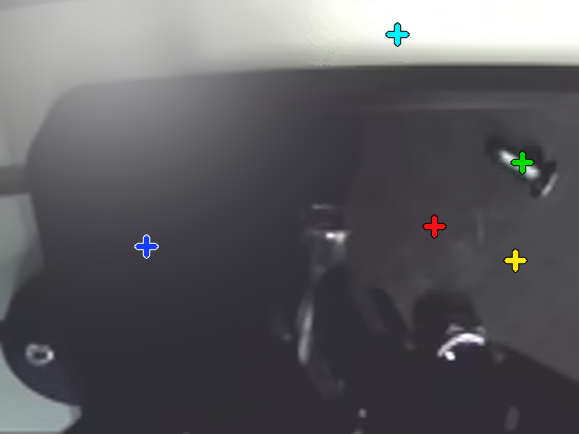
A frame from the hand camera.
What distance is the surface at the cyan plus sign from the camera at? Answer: 16.3 cm
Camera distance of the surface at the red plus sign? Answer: 18.7 cm
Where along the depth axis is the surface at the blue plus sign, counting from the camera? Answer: 17.9 cm
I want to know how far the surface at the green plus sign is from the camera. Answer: 17.2 cm
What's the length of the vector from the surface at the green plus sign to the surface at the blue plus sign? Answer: 10.1 cm
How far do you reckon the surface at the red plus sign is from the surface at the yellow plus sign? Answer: 3.0 cm
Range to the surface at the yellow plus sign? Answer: 19.6 cm
